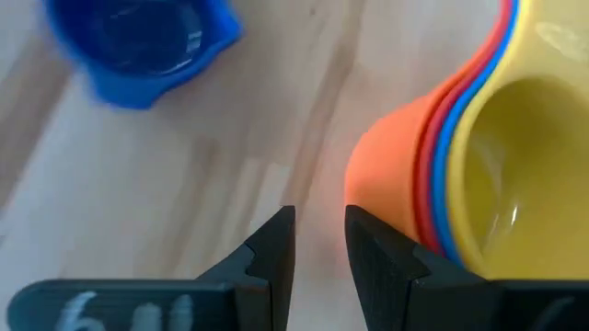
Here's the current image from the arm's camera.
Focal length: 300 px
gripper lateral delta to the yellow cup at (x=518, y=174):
right by 8.8 centimeters
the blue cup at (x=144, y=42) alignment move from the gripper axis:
left by 6.7 centimeters / up by 6.2 centimeters
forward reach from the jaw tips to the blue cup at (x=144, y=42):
2.2 centimeters
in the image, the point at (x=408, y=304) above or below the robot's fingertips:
below
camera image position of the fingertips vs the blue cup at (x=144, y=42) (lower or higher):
lower
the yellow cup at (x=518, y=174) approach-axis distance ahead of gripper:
2.5 centimeters
